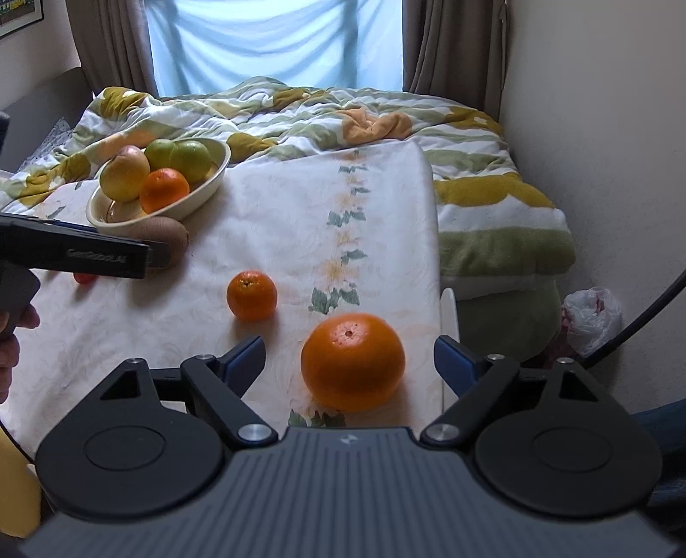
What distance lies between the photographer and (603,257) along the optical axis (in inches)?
20.86

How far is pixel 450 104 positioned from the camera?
3.372ft

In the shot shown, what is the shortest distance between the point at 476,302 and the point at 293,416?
388 mm

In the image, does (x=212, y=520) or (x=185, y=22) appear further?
(x=185, y=22)

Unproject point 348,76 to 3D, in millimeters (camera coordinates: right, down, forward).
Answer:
(7, -884, 1307)

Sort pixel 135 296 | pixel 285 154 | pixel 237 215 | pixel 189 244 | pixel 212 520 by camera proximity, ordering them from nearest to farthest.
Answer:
pixel 212 520, pixel 135 296, pixel 189 244, pixel 237 215, pixel 285 154

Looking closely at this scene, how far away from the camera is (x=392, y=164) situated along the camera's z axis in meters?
0.36

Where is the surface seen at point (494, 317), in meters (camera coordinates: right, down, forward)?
(0.246, 0.085, 0.488)

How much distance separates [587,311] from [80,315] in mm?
783

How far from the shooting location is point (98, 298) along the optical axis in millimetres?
230

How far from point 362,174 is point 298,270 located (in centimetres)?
15.4

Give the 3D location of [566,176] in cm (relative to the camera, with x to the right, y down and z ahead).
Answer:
(57.3, -23.4, 66.9)

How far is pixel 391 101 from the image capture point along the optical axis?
101.9 centimetres

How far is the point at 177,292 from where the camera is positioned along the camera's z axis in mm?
237

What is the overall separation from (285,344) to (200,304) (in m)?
0.08

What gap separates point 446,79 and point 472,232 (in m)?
1.02

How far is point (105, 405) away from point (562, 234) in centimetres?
53.8

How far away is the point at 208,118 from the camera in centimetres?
87.4

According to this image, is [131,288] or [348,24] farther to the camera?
[348,24]

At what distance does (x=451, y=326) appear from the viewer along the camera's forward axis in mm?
179

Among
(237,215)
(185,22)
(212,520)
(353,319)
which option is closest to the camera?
(212,520)

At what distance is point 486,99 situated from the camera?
3.603ft
